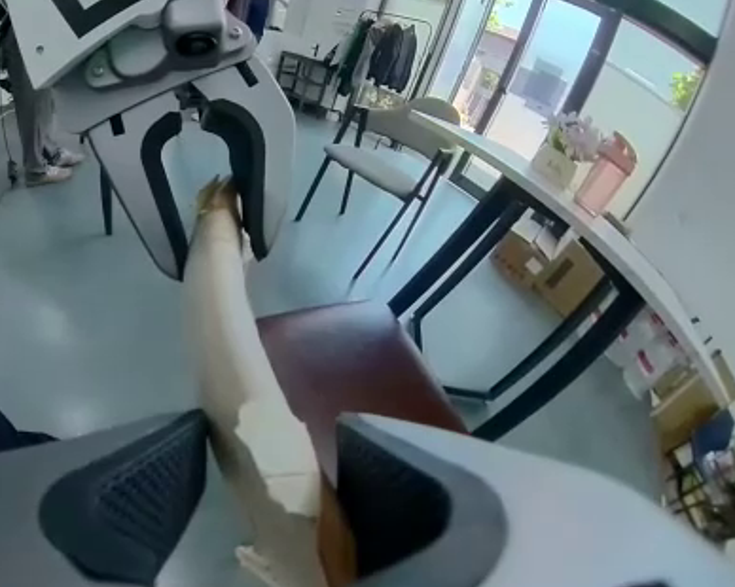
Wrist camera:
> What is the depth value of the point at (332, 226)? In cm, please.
160.7
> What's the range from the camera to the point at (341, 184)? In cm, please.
205.5
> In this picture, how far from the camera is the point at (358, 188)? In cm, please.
212.1
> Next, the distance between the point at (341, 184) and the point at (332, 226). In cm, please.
61.9
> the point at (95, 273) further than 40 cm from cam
Yes
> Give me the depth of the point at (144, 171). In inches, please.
3.8
